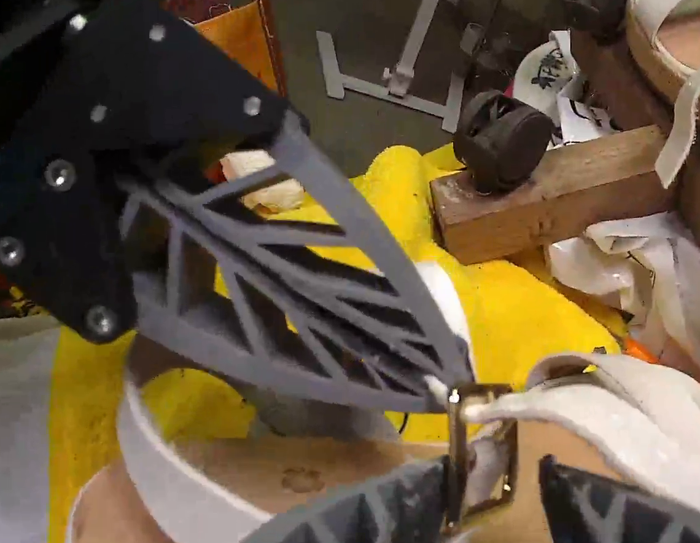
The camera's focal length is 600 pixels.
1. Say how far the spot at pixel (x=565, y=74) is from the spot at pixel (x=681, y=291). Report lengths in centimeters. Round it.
23
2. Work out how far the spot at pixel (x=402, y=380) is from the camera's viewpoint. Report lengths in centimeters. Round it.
11
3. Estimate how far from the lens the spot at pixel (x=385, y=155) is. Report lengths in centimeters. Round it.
38
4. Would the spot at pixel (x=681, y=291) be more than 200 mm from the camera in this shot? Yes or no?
Yes.
